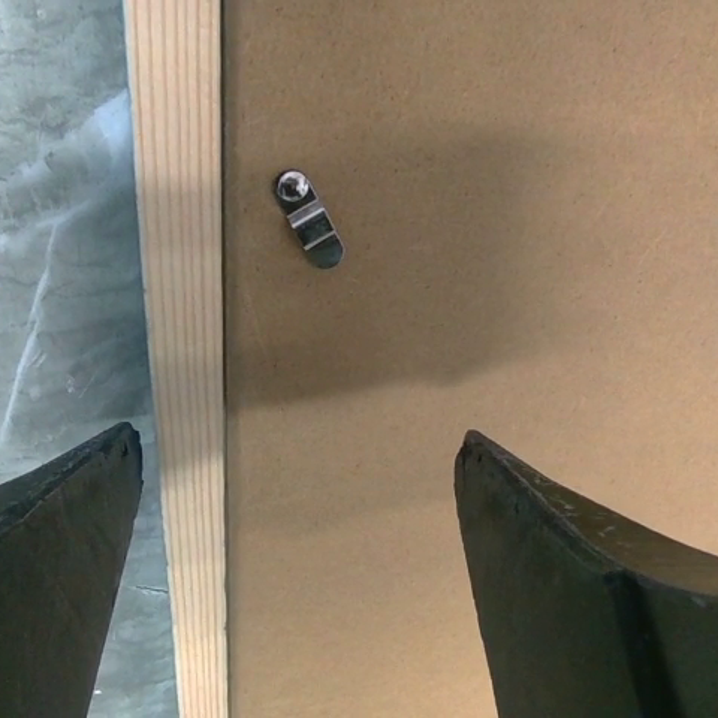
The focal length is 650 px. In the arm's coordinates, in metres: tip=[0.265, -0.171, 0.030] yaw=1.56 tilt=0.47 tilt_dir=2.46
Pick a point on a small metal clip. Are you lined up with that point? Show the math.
Small metal clip: pixel (292, 187)
Going straight down, the gripper lands at: (279, 399)
Error right in the image ≈ 0.003 m
Error up in the image ≈ 0.053 m
Image right, in the arm's axes = (cos(yaw), sin(yaw)) = (cos(1.56), sin(1.56)) = (0.011, 1.000)
Image up, in the arm's axes = (-sin(yaw), cos(yaw)) = (-1.000, 0.011)
Move = error right · image right + error up · image up = 0.003 · (0.011, 1.000) + 0.053 · (-1.000, 0.011) = (-0.053, 0.004) m
Goal = tip + move = (0.265, -0.171) + (-0.053, 0.004) = (0.212, -0.167) m
Distance to move = √((-0.053)² + 0.004²) = 0.053 m
Lined up (within 0.02 m)? 0.053 ≥ 0.02, so no
